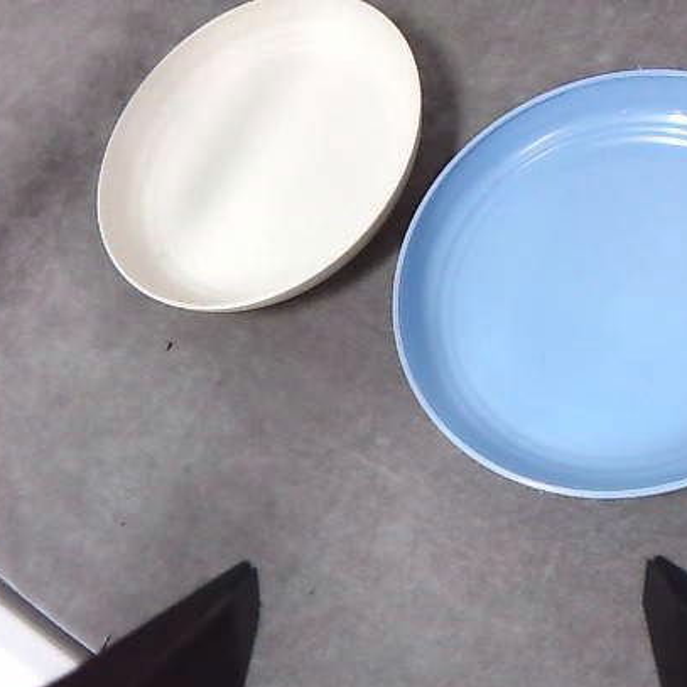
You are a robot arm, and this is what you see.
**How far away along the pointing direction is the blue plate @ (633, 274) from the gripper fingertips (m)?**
0.236 m

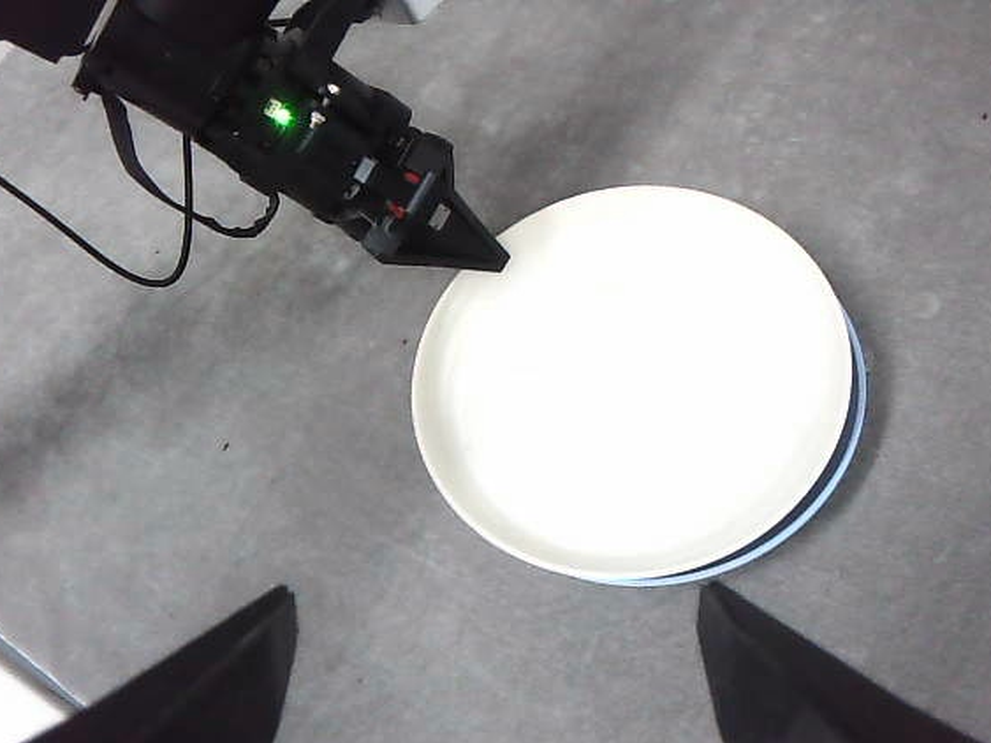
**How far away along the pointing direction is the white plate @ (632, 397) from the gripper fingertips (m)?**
0.275 m

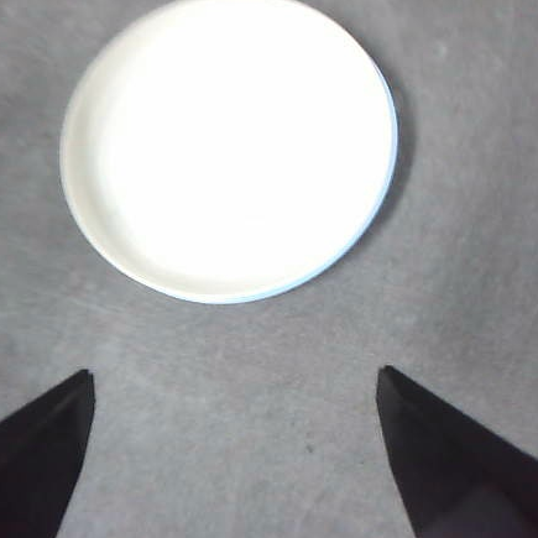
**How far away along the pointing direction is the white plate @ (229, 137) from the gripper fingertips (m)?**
0.266 m

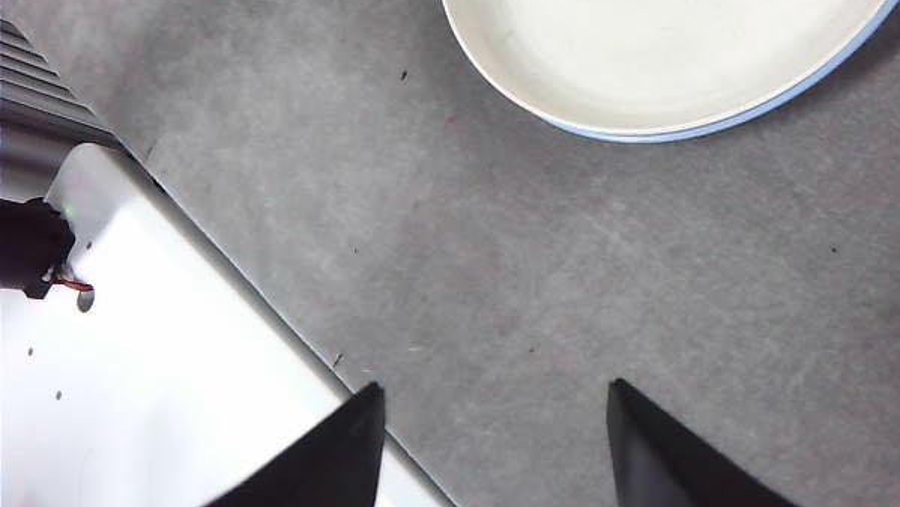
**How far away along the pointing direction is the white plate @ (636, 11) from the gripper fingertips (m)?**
0.212 m

